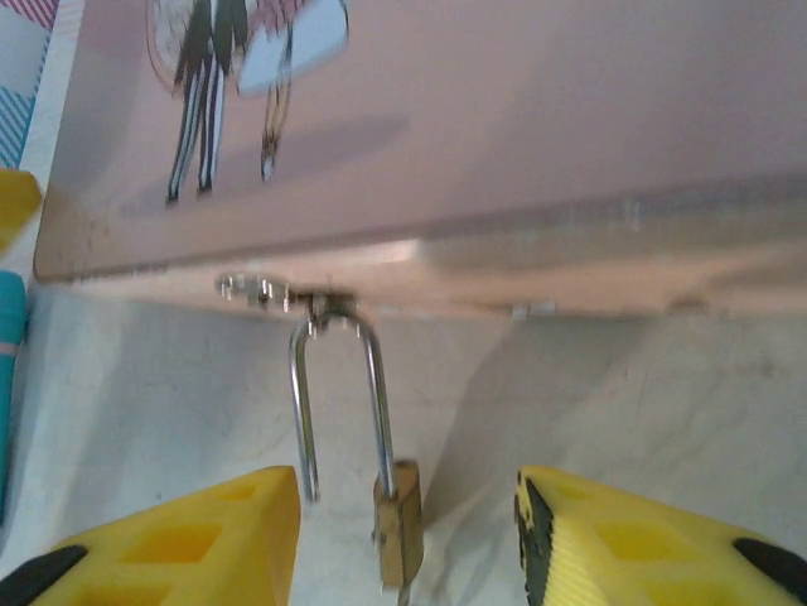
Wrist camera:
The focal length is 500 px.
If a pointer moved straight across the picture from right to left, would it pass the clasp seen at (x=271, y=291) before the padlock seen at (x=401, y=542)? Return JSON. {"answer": "no"}
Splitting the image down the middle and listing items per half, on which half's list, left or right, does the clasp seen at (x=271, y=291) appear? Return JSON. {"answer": "left"}
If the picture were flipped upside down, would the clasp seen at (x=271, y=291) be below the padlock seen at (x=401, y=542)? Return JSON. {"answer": "yes"}
